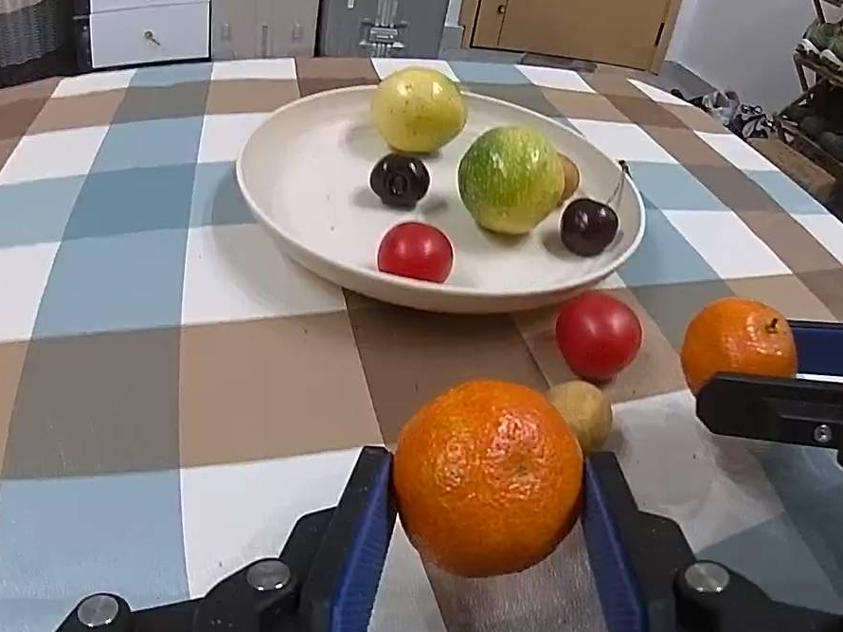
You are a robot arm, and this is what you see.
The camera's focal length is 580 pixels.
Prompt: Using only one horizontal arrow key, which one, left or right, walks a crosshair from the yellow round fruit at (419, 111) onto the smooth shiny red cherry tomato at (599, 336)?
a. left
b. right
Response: b

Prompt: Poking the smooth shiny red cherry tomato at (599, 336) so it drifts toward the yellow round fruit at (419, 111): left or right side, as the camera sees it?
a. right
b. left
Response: a

